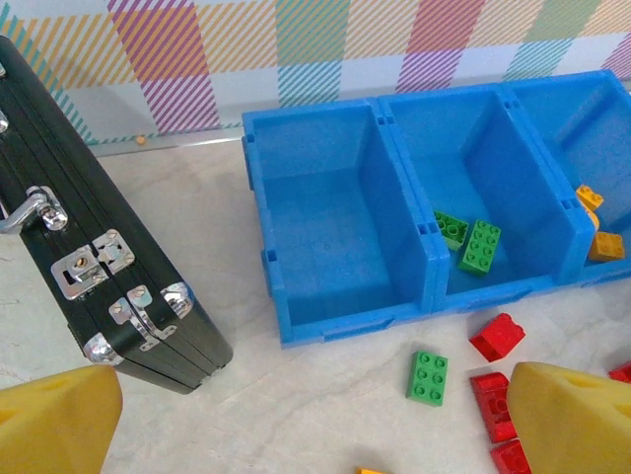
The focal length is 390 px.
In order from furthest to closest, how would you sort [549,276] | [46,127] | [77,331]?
1. [549,276]
2. [46,127]
3. [77,331]

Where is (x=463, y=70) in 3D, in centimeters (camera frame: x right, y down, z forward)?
(22.8, -24.8, 57.0)

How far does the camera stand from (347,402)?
395 millimetres

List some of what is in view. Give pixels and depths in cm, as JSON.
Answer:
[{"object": "black bar", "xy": [109, 268], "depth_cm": 22.0}]

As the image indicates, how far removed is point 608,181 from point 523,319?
22.2cm

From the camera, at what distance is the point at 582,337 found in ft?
1.431

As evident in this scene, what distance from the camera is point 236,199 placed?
1.631 feet

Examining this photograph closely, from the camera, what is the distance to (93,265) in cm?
21.6

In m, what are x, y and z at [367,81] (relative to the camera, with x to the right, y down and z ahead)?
(0.082, -0.224, 0.552)

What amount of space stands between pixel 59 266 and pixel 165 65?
1.106ft

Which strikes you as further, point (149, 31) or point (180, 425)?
point (149, 31)

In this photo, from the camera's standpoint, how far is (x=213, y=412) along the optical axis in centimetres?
38.5

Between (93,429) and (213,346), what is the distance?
9.42 inches

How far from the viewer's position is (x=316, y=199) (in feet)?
1.633

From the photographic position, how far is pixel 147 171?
512mm

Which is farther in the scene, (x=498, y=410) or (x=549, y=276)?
(x=549, y=276)

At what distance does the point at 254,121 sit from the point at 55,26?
0.230 meters

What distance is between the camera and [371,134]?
441 millimetres
